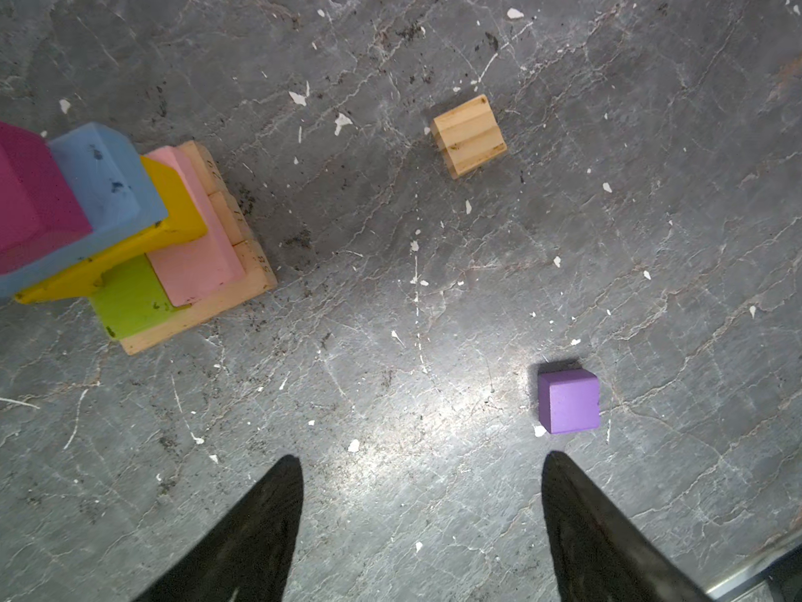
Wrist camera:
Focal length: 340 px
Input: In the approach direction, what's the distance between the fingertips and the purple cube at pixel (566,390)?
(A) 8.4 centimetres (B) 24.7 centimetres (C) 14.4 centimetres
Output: (A)
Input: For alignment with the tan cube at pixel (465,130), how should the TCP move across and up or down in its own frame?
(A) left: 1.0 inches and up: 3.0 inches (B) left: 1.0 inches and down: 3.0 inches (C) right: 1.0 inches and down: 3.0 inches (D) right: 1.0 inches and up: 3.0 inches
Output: (D)
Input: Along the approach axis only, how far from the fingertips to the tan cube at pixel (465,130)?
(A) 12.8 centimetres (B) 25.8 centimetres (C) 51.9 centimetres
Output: (A)
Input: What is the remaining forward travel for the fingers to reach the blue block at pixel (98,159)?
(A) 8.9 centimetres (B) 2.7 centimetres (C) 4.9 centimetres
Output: (C)
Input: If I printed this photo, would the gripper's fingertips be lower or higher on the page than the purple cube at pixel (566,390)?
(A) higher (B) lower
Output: (B)
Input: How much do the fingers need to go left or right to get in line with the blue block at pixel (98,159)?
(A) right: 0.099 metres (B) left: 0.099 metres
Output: (B)
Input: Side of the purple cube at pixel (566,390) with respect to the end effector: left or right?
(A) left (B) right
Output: (B)
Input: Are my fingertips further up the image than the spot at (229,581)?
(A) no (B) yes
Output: (B)
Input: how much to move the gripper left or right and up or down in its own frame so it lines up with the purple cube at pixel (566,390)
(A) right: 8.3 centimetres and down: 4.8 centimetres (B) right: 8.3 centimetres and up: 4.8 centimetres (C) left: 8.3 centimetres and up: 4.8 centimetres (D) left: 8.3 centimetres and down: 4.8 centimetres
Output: (A)
